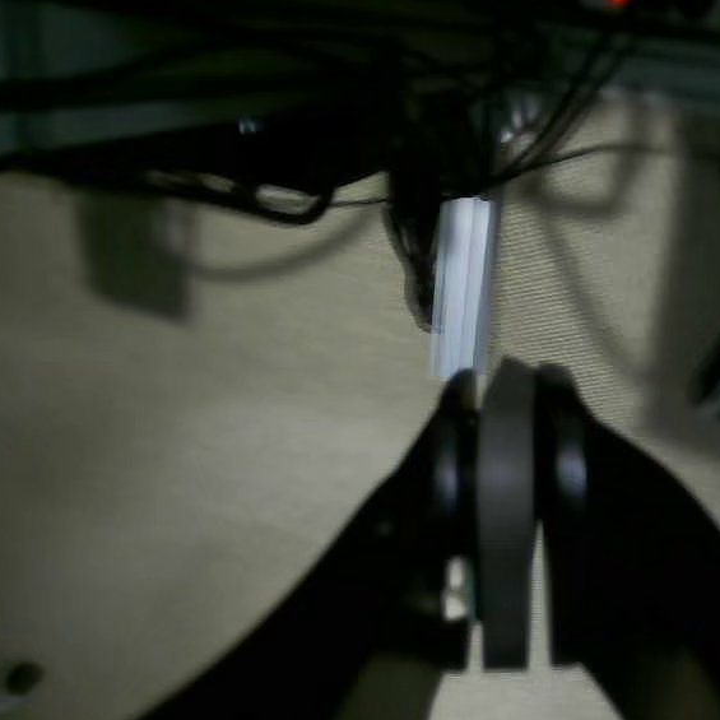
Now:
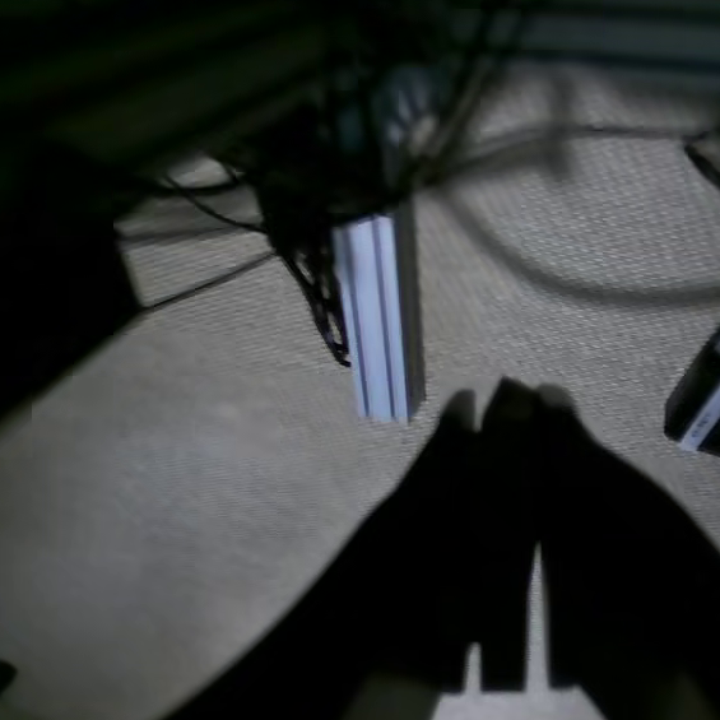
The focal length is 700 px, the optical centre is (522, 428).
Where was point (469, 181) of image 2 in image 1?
[551, 186]
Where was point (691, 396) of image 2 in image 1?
[713, 369]
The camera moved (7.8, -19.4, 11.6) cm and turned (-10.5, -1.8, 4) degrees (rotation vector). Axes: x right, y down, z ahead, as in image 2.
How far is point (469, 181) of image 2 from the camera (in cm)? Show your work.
Match in image 1: (551, 186)
Lens distortion: small
Without the rotation = (551, 186) rotated by (10.5, 1.8, -4) degrees = (553, 28)
Shift in y = 28 - 181 = -153 px
Pixels from centre = 28 - 428 = -400 px
Depth = (focal length * move down - pixels from centre * move ahead) / shift = (700 * (-19.4) - (-400) * 11.6) / (-153) = (-13580 - (-4640)) / (-153) = -8940 / (-153) = 58.4 cm
